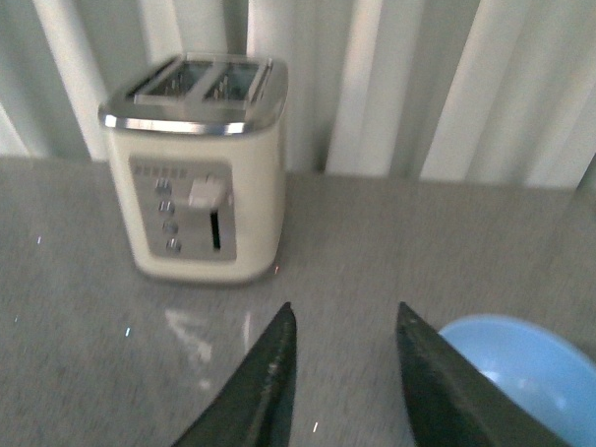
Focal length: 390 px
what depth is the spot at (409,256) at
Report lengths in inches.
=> 18.8 in
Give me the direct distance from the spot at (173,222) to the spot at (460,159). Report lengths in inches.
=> 18.5 in
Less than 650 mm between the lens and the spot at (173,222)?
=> yes
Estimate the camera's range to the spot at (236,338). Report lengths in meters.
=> 0.360 m
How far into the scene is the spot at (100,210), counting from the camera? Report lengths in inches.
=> 21.2 in
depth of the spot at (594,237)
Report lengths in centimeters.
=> 53.4 cm
